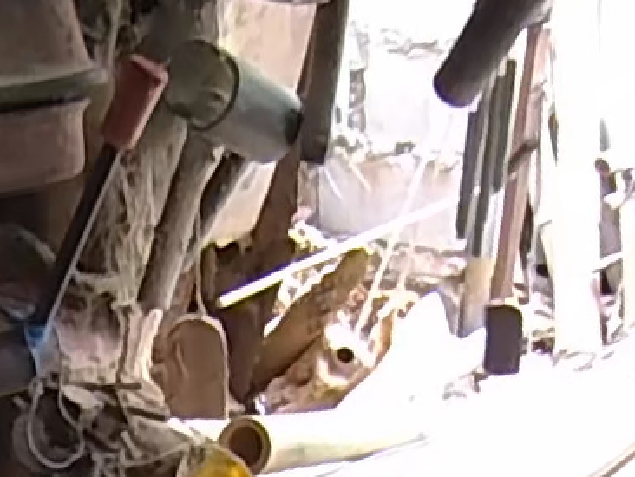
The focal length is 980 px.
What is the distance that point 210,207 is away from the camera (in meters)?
0.899

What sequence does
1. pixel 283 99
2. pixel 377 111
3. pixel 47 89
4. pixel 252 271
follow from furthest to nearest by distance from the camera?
pixel 377 111
pixel 252 271
pixel 283 99
pixel 47 89

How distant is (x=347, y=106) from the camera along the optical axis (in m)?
2.308

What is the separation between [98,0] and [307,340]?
0.823 metres

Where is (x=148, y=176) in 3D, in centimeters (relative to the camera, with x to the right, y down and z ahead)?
(-15.7, -5.8, 91.6)

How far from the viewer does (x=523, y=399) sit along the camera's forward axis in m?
1.837

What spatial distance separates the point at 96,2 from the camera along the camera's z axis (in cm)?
81.5

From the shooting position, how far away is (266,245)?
153.8cm

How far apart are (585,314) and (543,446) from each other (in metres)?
0.823

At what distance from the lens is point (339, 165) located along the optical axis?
2.320 meters

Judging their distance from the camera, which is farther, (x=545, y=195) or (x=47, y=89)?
(x=545, y=195)

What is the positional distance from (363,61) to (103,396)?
5.312 ft

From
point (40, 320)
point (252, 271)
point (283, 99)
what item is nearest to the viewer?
point (40, 320)

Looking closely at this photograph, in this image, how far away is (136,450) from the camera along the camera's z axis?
0.763 m

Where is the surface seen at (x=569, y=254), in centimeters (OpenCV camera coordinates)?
(61.2, 3.8, 235.2)

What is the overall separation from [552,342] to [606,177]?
40.3 cm

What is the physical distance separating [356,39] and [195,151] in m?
1.470

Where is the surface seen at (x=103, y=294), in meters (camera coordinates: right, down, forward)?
(-0.193, 0.050, 0.886)

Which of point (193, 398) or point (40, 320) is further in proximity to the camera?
point (193, 398)

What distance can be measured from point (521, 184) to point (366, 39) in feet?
1.576

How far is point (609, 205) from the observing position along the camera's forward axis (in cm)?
220.5

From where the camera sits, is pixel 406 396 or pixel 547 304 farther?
pixel 547 304

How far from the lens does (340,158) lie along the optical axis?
91.22 inches
